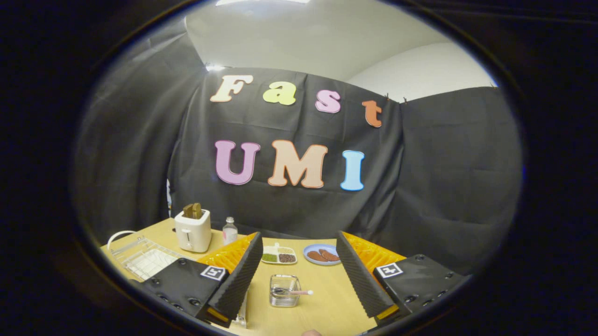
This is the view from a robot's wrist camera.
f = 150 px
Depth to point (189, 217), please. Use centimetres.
45.8 cm.
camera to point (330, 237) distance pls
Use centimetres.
86.3 cm.
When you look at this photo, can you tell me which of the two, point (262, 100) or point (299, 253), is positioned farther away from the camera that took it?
Point (262, 100).
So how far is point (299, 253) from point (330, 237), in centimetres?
32.9 cm.
